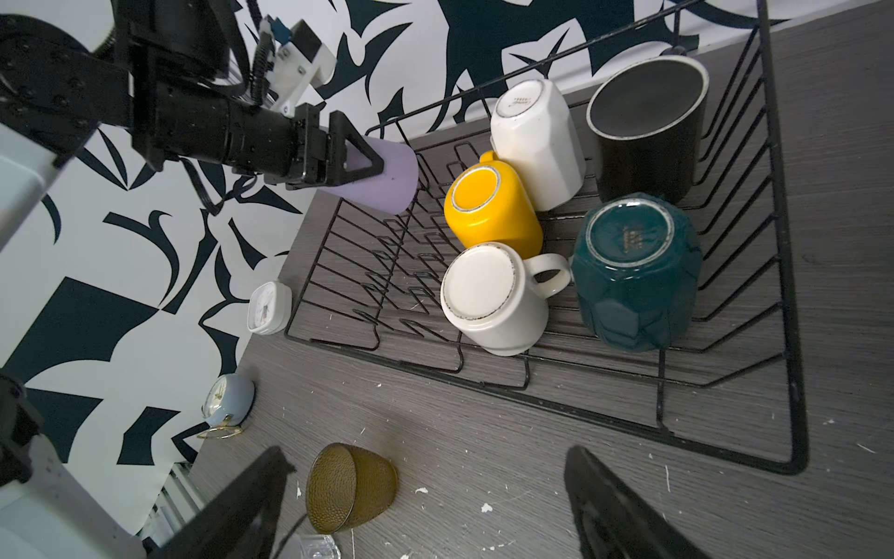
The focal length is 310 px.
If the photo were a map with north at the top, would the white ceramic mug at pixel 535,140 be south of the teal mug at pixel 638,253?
no

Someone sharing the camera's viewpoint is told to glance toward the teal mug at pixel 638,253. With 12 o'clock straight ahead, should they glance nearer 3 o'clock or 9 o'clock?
3 o'clock

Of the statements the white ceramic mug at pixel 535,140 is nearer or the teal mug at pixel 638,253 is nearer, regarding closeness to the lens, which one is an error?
the white ceramic mug is nearer

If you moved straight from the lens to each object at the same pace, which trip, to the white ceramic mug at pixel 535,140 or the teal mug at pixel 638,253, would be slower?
the white ceramic mug

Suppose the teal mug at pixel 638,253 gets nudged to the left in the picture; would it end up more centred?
yes

